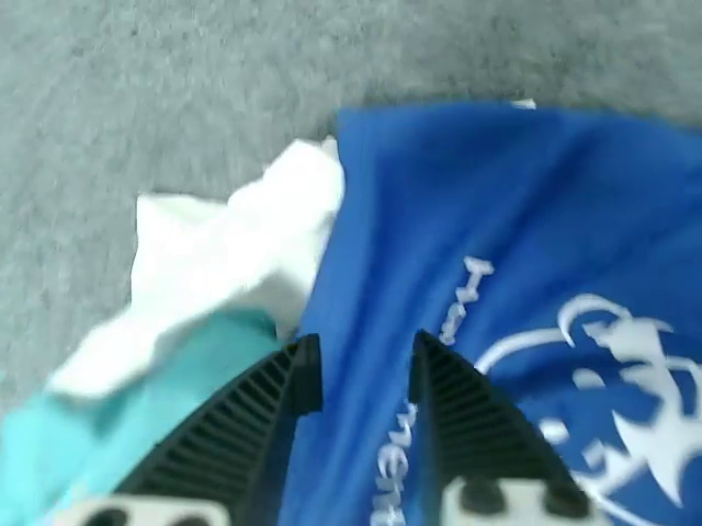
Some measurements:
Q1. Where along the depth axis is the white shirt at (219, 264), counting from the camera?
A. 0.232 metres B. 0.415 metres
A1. A. 0.232 metres

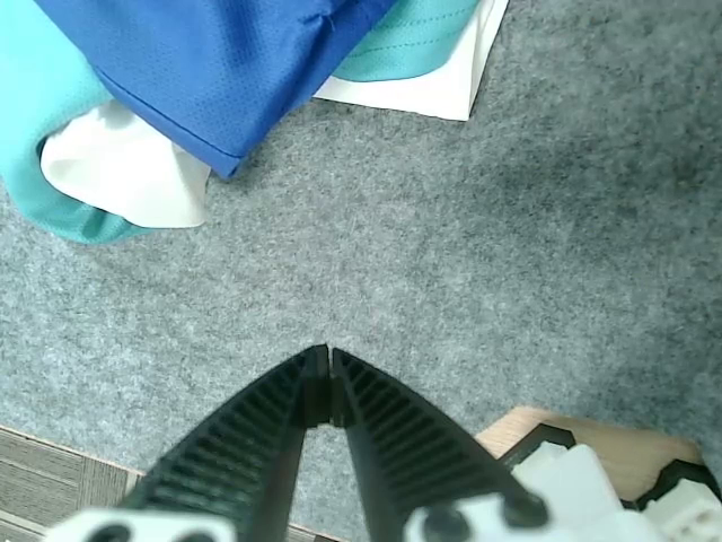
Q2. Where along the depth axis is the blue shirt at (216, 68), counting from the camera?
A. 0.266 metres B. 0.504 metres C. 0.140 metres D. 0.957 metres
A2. C. 0.140 metres

